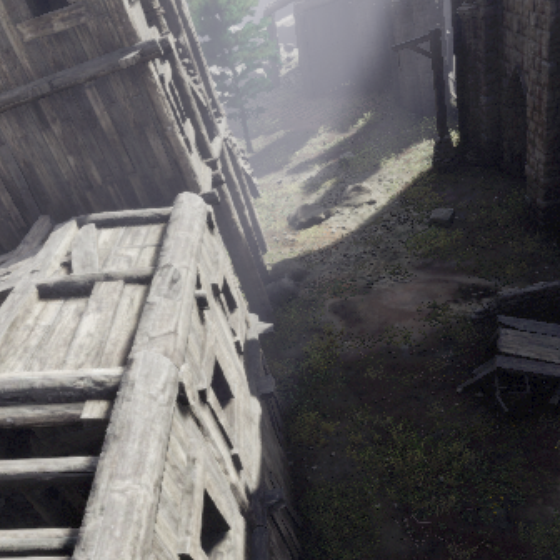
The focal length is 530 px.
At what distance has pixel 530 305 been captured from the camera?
13.4 meters

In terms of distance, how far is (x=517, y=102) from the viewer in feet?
61.6

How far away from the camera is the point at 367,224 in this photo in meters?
19.6

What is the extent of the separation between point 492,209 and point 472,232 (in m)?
0.90

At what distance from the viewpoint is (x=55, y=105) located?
10.1 metres

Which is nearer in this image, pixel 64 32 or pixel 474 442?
pixel 64 32

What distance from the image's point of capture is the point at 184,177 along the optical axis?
1082 centimetres

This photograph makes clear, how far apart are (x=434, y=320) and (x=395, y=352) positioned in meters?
1.39

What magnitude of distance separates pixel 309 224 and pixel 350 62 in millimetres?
18194

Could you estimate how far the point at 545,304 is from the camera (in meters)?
13.4

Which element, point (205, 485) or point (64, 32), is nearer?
point (205, 485)

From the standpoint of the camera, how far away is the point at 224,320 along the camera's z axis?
8214mm

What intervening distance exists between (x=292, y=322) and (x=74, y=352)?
9.89m

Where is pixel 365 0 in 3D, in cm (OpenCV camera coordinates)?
(419, -1428, 3058)

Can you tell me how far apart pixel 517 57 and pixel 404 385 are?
1101 cm

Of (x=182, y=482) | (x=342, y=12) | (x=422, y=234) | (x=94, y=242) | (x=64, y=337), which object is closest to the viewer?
(x=182, y=482)

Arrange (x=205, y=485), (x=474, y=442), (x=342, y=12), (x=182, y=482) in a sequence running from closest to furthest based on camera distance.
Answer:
(x=182, y=482)
(x=205, y=485)
(x=474, y=442)
(x=342, y=12)

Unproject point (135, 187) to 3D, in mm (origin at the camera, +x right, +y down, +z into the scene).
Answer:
(-2987, -1837, 10894)

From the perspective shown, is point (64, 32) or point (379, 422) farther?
point (379, 422)

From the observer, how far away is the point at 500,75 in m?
19.2

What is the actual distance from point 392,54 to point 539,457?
23089mm

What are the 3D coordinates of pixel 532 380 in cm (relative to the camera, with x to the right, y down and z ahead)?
(515, 217, 1161)

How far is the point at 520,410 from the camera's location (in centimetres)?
1104
